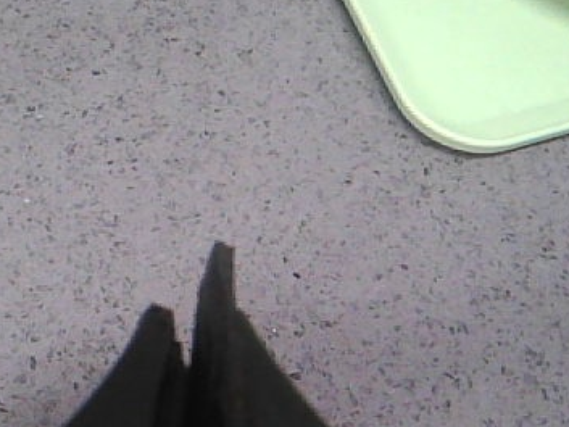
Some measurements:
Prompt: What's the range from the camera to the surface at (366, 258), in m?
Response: 0.307 metres

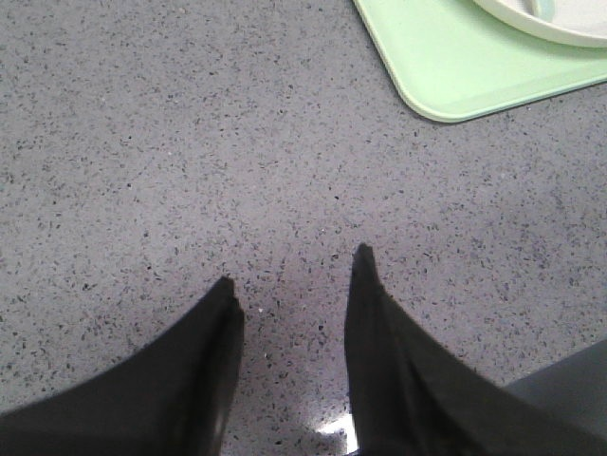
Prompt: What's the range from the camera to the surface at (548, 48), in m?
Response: 0.347 metres

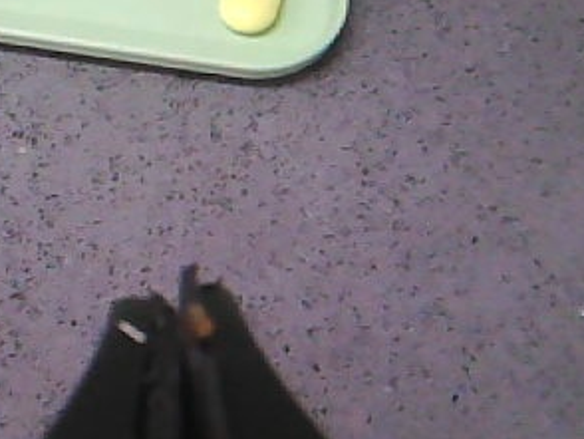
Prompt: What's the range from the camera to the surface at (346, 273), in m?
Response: 0.321 metres

